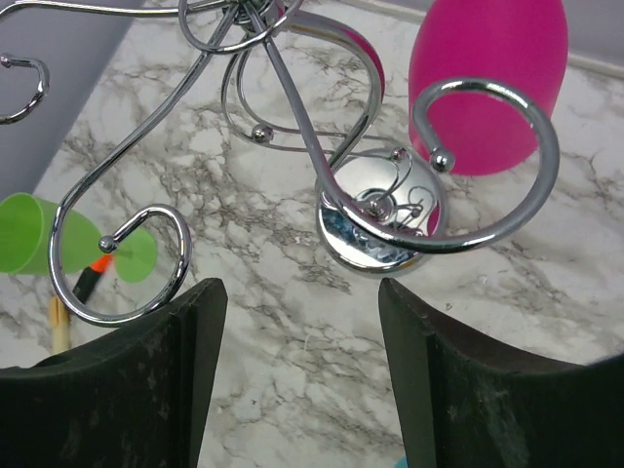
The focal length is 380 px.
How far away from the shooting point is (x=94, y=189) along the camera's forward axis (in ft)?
1.928

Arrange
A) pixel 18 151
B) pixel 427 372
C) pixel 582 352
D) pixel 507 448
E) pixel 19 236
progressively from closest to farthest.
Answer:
pixel 507 448
pixel 427 372
pixel 582 352
pixel 19 236
pixel 18 151

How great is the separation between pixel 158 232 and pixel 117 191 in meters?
0.108

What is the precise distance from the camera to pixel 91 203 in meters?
0.584

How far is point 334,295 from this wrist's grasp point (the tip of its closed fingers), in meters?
0.291

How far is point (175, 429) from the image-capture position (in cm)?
9.6

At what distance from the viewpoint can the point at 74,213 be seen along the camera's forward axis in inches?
16.74

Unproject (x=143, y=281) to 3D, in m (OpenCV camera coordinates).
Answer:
(-0.236, 0.061, 0.524)

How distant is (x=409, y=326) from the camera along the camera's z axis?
97 millimetres

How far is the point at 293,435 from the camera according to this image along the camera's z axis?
1.374ft

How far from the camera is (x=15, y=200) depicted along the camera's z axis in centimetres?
39.9

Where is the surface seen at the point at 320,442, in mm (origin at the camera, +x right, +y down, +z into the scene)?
(6, 221, 409)

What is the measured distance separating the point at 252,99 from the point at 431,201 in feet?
0.938

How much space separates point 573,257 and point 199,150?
18.50 inches

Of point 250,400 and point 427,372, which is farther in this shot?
point 250,400

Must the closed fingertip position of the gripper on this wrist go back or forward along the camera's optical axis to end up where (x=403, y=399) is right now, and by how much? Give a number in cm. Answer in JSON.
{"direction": "back", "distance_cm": 4.1}

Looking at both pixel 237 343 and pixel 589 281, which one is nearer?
pixel 589 281

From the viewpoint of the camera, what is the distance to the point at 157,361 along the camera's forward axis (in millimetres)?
85

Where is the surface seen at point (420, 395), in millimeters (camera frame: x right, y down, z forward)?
(24, 37, 88)

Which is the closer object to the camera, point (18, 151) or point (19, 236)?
point (19, 236)

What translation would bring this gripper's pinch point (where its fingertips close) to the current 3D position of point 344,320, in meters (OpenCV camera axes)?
(0.039, 0.074, 0.277)

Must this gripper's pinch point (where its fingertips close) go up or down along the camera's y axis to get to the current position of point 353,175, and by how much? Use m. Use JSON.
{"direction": "up", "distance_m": 0.088}

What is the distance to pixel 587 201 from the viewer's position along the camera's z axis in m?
0.374

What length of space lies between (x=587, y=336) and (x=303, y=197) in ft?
1.069

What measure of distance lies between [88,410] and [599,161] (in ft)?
1.518

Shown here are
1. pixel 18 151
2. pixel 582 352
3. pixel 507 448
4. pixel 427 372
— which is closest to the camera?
pixel 507 448

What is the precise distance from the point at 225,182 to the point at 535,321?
395mm
